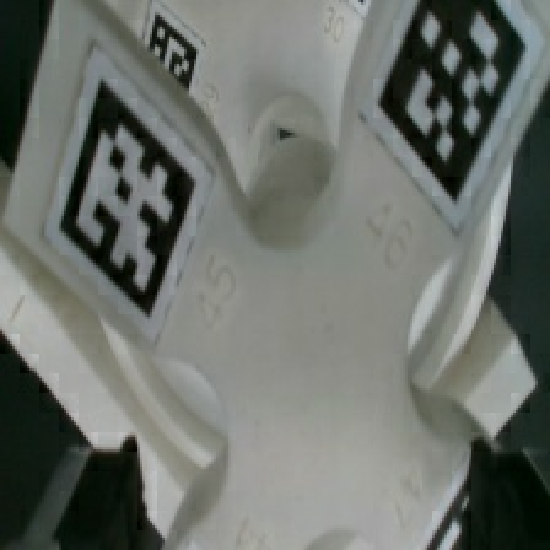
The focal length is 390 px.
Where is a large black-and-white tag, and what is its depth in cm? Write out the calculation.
Pixel: (131, 200)
Opposite edges: (61, 178), (198, 213)
Apparent size = √((198 − 61)² + (213 − 178)²) = 141 px
Physical size ≈ 2.7 cm
Depth = focal length × physical size ÷ apparent size = 390 × 2.7 ÷ 141 = 7.5 cm
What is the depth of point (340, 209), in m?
0.079
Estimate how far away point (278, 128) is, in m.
0.155
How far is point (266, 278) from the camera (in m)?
0.080
